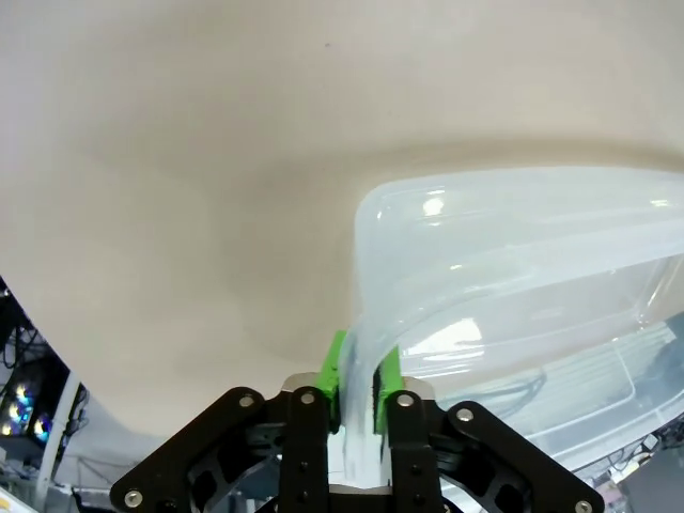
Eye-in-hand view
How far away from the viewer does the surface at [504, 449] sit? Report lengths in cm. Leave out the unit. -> 8.8
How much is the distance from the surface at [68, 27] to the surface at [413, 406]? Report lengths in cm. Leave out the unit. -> 20.4
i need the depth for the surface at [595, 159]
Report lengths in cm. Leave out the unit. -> 18.9
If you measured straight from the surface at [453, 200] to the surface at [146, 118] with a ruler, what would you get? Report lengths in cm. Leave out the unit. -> 15.5
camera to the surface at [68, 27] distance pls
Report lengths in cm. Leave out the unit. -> 11.8
